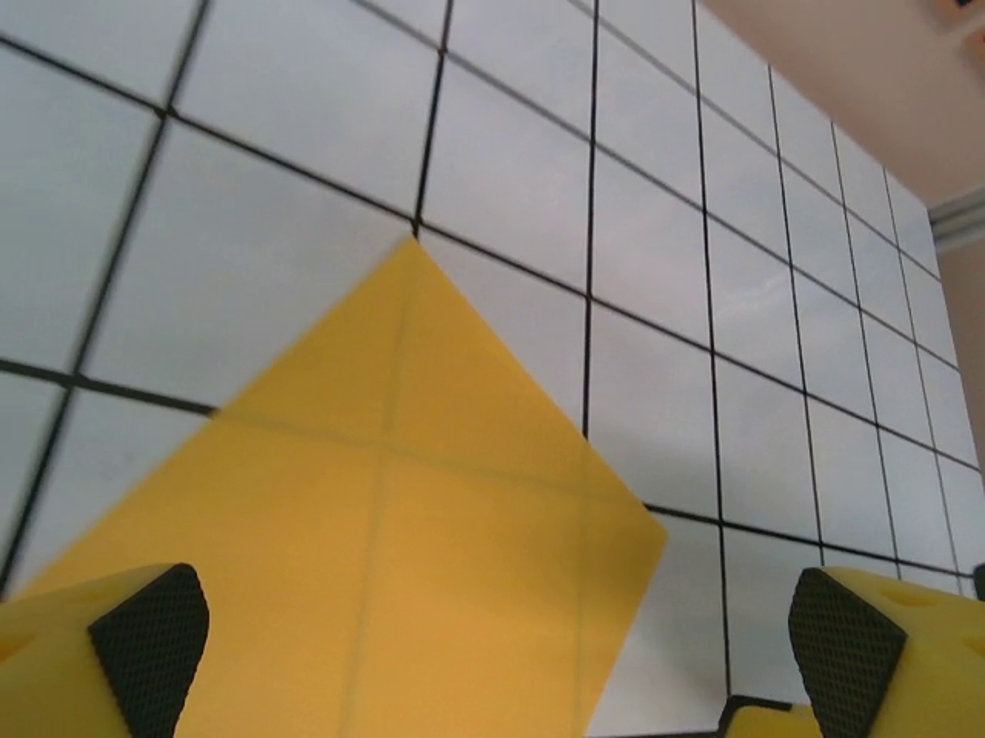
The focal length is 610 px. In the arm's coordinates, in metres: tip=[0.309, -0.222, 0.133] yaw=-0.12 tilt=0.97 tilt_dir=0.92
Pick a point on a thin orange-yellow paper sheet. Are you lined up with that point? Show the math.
Thin orange-yellow paper sheet: at (422, 560)
Going straight down, the gripper lands at: (260, 585)
Gap right in the image ≈ 0.057 m
Gap up in the image ≈ 0.009 m
Image right, in the arm's axes = (cos(yaw), sin(yaw)) = (cos(-0.12), sin(-0.12)) = (0.993, -0.120)
Image up, in the arm's axes = (-sin(yaw), cos(yaw)) = (0.120, 0.993)
Move = gap right × image right + gap up × image up = 0.057 × (0.993, -0.120) + 0.009 × (0.120, 0.993) = (0.058, 0.002) m
New position = tip + move = (0.309, -0.222) + (0.058, 0.002) = (0.367, -0.220) m
Length of the move = √(0.058² + 0.002²) = 0.058 m
Lined up (within 0.02 m)? 0.058 ≥ 0.02, so no
